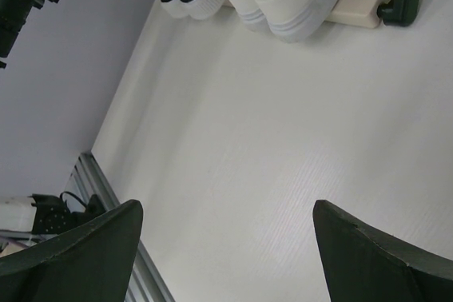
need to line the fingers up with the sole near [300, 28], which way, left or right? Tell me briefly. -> The lateral correction needed for the sole near [300, 28] is to the right.
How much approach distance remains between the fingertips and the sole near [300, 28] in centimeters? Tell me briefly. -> To be level with the sole near [300, 28], the gripper must still advance 26.2 centimetres.
